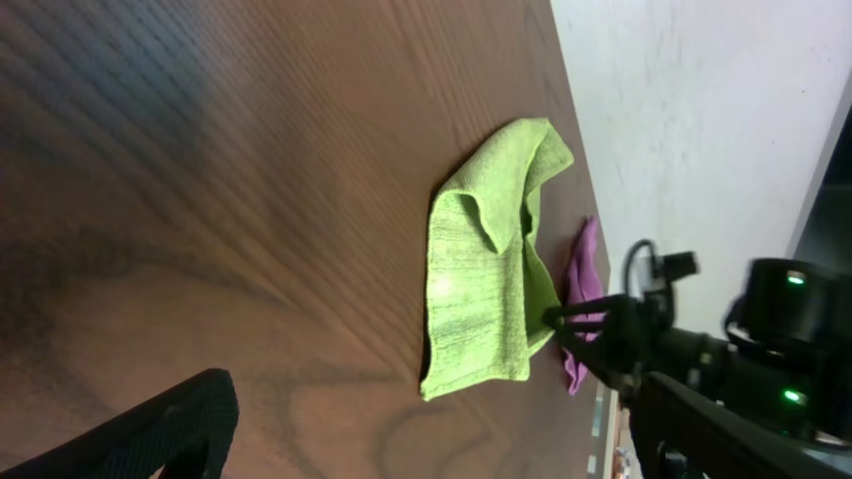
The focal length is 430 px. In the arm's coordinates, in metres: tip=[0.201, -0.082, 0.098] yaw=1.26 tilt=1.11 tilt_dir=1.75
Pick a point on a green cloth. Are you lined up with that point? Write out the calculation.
Green cloth: at (489, 285)
Where the gripper would land, going straight down: (144, 331)
Offset right in the image ≈ 0.278 m
Offset up in the image ≈ -0.011 m (measured parallel to the ground, though from here the point appears above the landing spot)
Image right, in the arm's axes = (cos(yaw), sin(yaw)) = (cos(1.26), sin(1.26)) = (0.306, 0.952)
Image up, in the arm's axes = (-sin(yaw), cos(yaw)) = (-0.952, 0.306)
Move = offset right * image right + offset up * image up = 0.278 * (0.306, 0.952) + (-0.011) * (-0.952, 0.306) = (0.096, 0.261) m
Goal = tip + move = (0.201, -0.082) + (0.096, 0.261) = (0.297, 0.179) m
Distance to move = sqrt(0.096^2 + 0.261^2) = 0.278 m
Lined up (within 0.02 m)? 0.278 >= 0.02, so no
